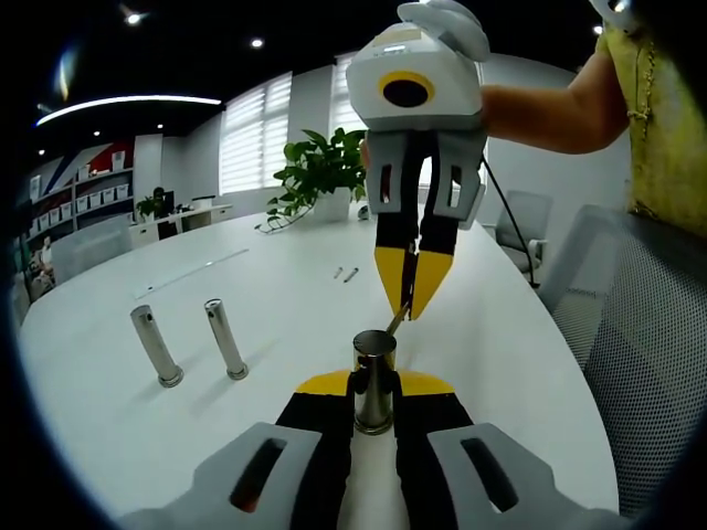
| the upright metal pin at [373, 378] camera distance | 4.0 inches |
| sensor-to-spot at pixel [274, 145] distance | 108.6 inches |
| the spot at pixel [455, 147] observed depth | 4.9 inches |
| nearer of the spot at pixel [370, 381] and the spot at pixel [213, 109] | the spot at pixel [370, 381] |
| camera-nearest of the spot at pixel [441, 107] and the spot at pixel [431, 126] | the spot at pixel [441, 107] |
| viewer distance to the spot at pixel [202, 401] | 4.5 inches |
